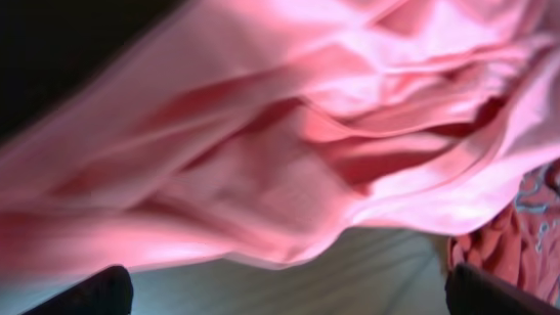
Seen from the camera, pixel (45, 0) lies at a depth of 11.8 centimeters.
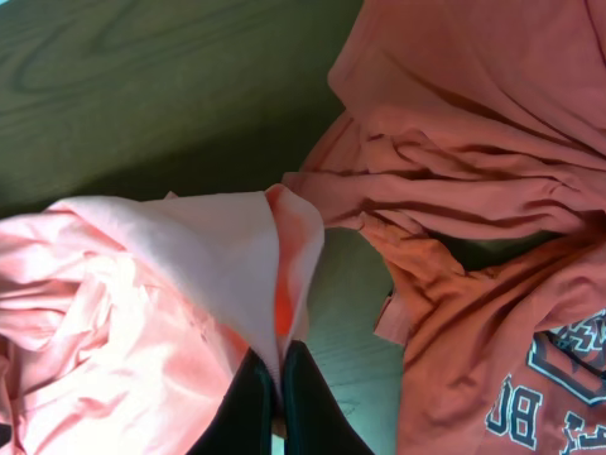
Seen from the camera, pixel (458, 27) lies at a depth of 36.4 centimeters.
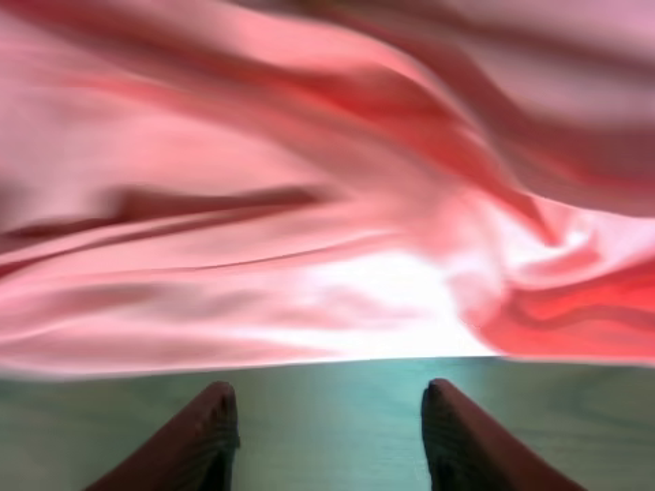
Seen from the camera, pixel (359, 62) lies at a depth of 12.5 centimeters.
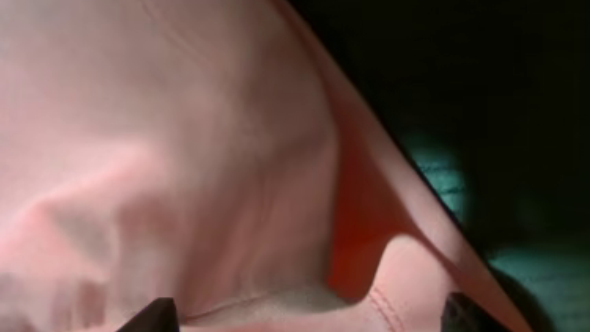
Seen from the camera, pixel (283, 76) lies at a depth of 8.7 centimeters.
